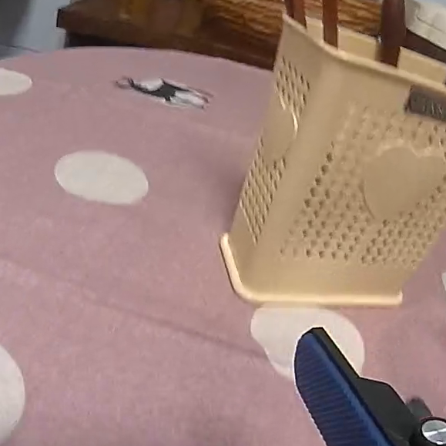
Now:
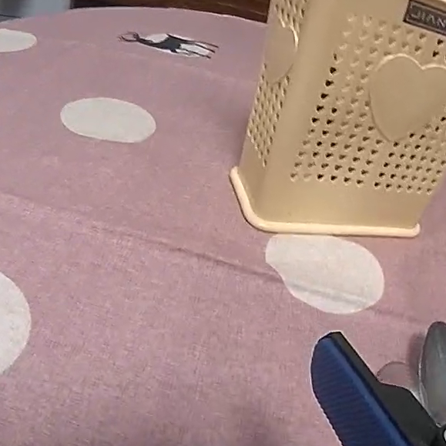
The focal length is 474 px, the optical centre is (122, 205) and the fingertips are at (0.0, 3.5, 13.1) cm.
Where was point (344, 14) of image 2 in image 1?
[346, 103]
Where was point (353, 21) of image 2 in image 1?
[353, 110]
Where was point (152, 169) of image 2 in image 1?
[143, 233]
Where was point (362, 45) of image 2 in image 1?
[360, 133]
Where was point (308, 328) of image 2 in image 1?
[289, 403]
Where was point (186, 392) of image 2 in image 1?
out of view
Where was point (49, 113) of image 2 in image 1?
[43, 168]
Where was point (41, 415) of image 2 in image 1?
out of view
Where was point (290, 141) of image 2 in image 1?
[282, 220]
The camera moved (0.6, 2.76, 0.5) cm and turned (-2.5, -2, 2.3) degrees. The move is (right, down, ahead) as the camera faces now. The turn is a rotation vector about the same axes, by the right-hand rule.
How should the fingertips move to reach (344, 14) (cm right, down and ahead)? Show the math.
Match in image 1: (346, 103)
Lens distortion: too large to triangulate
Depth: about 18.2 cm
Right of the camera: about 9.9 cm
Down from the camera: about -8.5 cm
From the fingertips = (right, down, depth) - fingertips = (9.9, -8.5, 18.2) - (0.0, 3.5, 13.1) = (9.9, -12.0, 5.1) cm
Between the fingers? no
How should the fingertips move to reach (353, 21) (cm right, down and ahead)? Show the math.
Match in image 1: (353, 110)
Lens distortion: too large to triangulate
Depth: about 18.4 cm
Right of the camera: about 10.4 cm
Down from the camera: about -8.3 cm
From the fingertips = (right, down, depth) - fingertips = (10.4, -8.3, 18.4) - (0.0, 3.5, 13.1) = (10.4, -11.8, 5.3) cm
Between the fingers? no
